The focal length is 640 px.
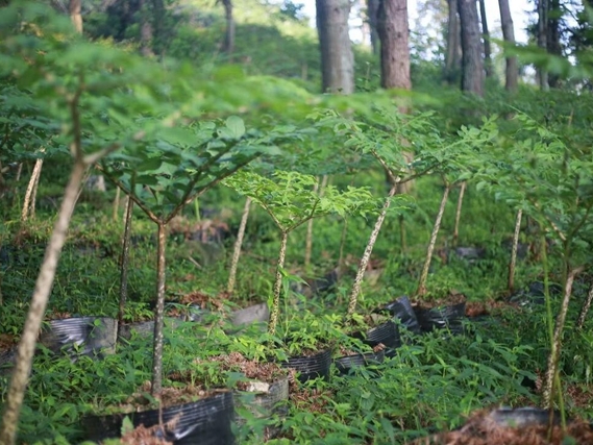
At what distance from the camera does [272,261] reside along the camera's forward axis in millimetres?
7749

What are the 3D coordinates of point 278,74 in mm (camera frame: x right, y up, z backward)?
(-507, 4232, -18321)

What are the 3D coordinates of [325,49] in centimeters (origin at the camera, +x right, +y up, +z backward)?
(40, 236, -875)

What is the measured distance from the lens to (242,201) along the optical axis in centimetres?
1114

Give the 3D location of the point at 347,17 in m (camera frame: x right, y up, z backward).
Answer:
(0.70, 2.81, -8.78)

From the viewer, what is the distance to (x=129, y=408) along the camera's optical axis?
2787mm

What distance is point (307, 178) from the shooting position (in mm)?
4065

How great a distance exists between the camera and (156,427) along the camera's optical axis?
2570mm

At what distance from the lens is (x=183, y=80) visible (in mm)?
2065

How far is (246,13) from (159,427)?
25.9m

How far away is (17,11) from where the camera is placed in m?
2.32

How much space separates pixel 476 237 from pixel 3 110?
21.6 ft

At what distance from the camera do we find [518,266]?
7496 mm

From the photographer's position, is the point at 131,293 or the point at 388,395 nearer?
the point at 388,395

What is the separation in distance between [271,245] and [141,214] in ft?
5.88

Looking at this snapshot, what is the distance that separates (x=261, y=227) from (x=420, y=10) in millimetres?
26089

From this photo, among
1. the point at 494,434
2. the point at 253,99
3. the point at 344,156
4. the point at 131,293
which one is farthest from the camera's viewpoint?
the point at 344,156

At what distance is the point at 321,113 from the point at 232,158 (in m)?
1.74

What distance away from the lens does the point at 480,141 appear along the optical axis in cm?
418

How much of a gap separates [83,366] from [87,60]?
7.19 feet

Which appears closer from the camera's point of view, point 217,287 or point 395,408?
point 395,408

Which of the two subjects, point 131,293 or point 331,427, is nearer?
point 331,427

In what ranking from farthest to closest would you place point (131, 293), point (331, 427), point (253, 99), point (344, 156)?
point (344, 156), point (131, 293), point (331, 427), point (253, 99)
